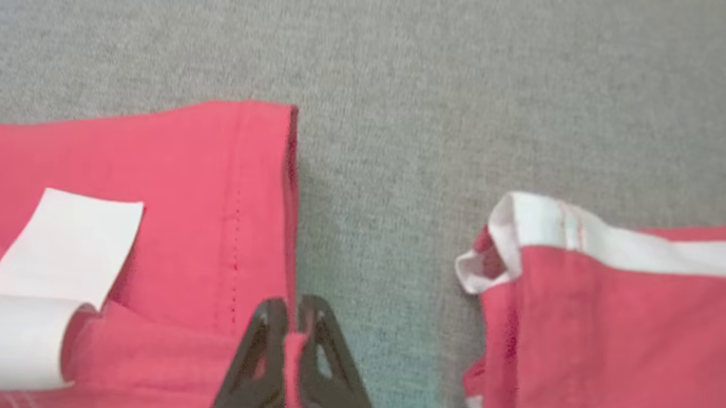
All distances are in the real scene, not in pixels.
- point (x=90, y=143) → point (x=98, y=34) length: 7 cm
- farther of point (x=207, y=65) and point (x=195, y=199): Point (x=207, y=65)
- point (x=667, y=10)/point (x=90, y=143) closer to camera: Point (x=90, y=143)
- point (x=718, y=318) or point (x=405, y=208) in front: Point (x=718, y=318)
